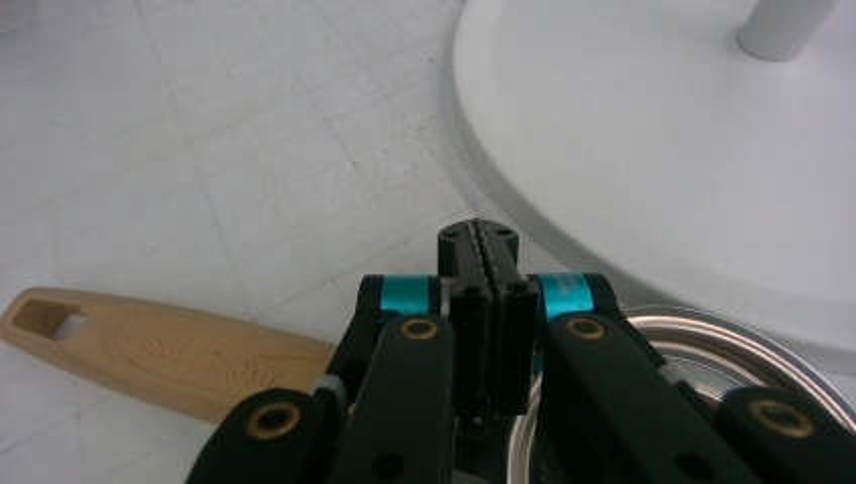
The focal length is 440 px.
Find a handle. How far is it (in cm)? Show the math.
Pixel: (188, 357)
Edge pixels: (150, 402), (174, 308)
Size in the image = √((174 − 150)² + (402 − 308)²) = 97 px
Physical size ≈ 2.2 cm
Distance from the camera = focal length × physical size ÷ size in the image = 440 × 2.2 ÷ 97 = 10.0 cm
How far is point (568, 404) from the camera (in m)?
0.062
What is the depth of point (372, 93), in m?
0.163
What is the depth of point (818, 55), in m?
0.136
